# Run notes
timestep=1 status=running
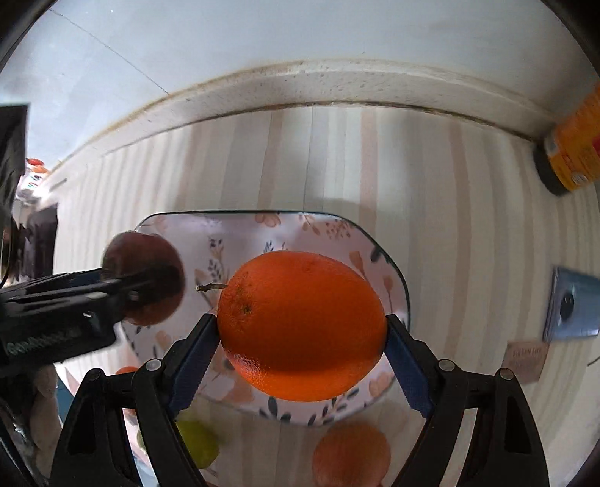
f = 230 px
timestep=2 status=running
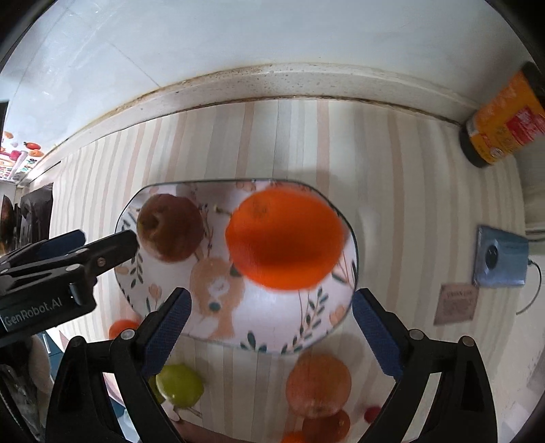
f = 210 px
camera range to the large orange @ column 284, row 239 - 12.3 cm
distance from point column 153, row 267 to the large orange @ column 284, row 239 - 18.0 cm
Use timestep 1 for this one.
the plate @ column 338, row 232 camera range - 15.1 cm
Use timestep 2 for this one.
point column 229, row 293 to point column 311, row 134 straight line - 18.3 cm
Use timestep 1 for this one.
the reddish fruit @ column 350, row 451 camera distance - 11.2 cm
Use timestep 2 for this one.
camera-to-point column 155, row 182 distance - 23.4 cm
